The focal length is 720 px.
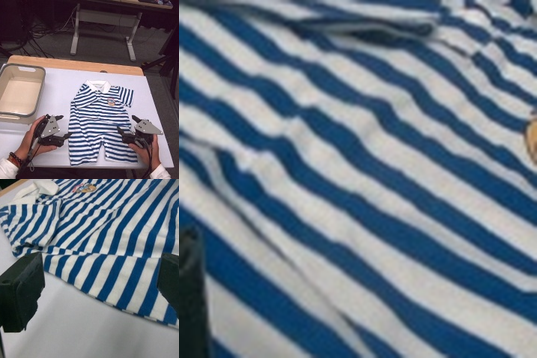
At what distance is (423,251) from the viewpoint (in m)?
0.190

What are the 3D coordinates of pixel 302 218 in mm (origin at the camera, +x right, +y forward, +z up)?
(-14, 195, -11)

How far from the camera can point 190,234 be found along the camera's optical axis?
95 mm

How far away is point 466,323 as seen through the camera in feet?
0.565

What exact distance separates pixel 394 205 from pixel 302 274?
1.54 inches

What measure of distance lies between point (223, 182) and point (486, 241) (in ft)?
0.240

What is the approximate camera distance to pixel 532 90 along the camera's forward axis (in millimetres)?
263

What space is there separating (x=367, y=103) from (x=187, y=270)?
0.502ft

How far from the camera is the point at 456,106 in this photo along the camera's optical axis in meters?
0.244

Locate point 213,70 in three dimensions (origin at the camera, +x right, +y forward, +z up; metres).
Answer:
(-0.047, 0.244, 0.036)

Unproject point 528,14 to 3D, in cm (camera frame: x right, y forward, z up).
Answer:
(7.2, 29.8, 6.9)

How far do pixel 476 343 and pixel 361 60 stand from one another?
0.398ft

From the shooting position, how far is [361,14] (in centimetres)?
27.6

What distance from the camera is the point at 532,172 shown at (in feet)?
0.734

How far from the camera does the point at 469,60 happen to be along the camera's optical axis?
26.5cm

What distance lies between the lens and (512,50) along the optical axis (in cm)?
27.9
